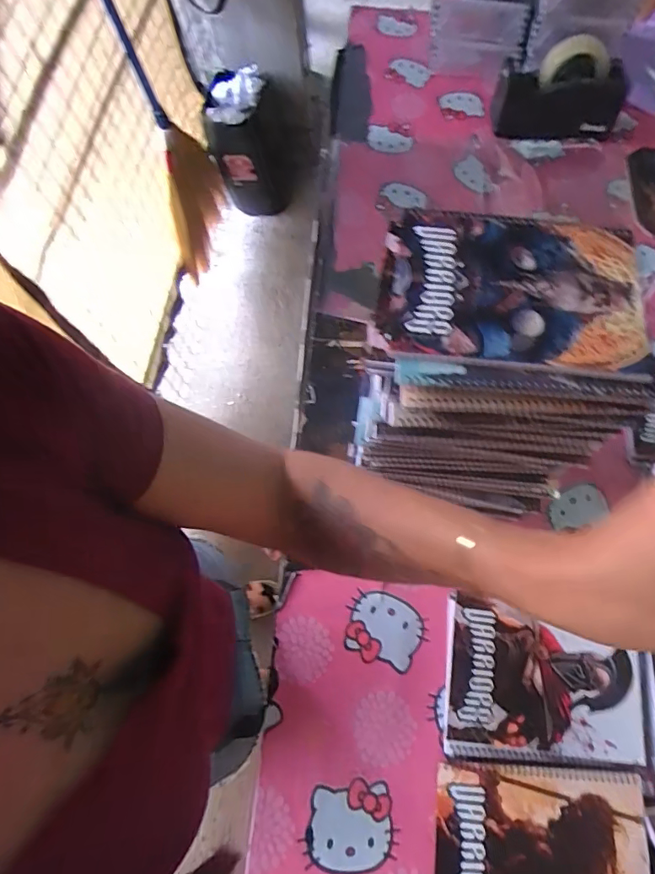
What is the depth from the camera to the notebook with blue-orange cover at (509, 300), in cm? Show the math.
Edges: (379, 285), (643, 303)
Physical size across the view ≈ 21.0 cm
Apparent size = √((643 − 379)² + (303 − 285)²) = 265 px
Focal length ≈ 510 px
Distance = focal length × physical size ÷ apparent size = 510 × 21.0 ÷ 265 = 40.4 cm
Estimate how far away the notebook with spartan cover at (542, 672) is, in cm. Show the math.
Edges: (445, 682), (642, 682)
Physical size across the view ≈ 20.4 cm
Apparent size = 642 − 445 = 197 px
Distance = focal length × physical size ÷ apparent size = 510 × 20.4 ÷ 197 = 52.8 cm
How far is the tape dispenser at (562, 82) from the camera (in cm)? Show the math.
Edges: (494, 90), (627, 89)
Physical size across the view ≈ 21.3 cm
Apparent size = √((627 − 494)² + (90 − 89)²) = 133 px
Distance = focal length × physical size ÷ apparent size = 510 × 21.3 ÷ 133 = 81.7 cm
